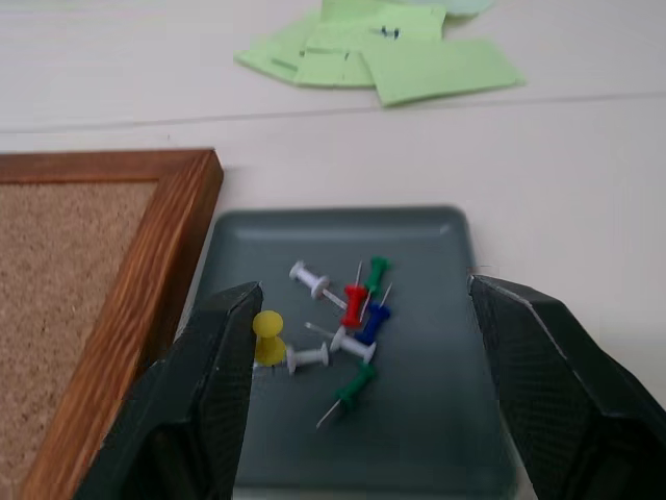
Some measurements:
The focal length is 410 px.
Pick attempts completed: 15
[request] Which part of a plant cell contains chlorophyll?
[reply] The chloroplast
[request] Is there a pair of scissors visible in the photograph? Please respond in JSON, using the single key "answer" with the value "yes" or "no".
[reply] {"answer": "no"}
[request] At what distance from the camera does the pushpins located at x=350, y=318 appear? I need it in centimeters. Roughly is fine.
[reply] 14 cm
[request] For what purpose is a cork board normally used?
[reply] A cork board is normally used for pinning up notes and notices.
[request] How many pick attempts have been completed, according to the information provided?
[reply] A total of 15 pick attempts have been completed.
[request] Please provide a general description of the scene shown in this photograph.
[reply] A dark grey tray holding several pushpins of various colours rests on a pale surface between the two black jaws of a gripper. A wood-framed cork board lies to the left, and light green paper notes are spread out behind the tray.
